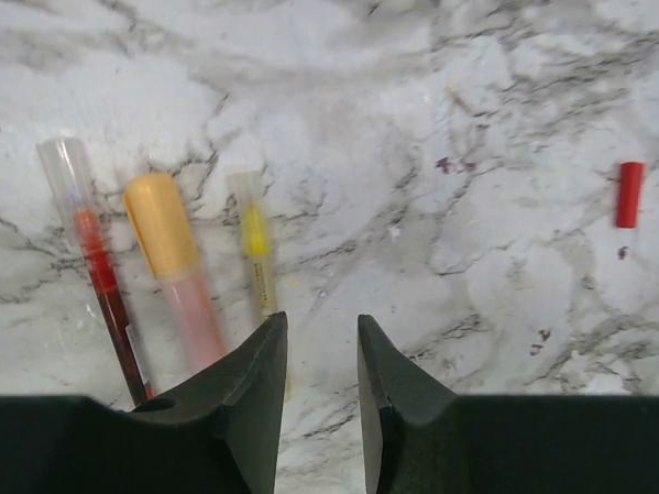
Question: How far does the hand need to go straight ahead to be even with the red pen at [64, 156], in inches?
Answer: About 2.7 inches

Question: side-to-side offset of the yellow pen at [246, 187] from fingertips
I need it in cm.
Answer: Left by 3.9 centimeters

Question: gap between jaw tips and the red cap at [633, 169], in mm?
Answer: About 237 millimeters

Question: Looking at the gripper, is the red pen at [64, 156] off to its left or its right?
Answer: Left

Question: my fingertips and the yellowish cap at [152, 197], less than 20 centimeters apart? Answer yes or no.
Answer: Yes

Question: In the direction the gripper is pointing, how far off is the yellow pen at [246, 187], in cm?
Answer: About 8.2 centimeters

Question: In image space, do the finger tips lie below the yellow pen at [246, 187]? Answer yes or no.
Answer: Yes

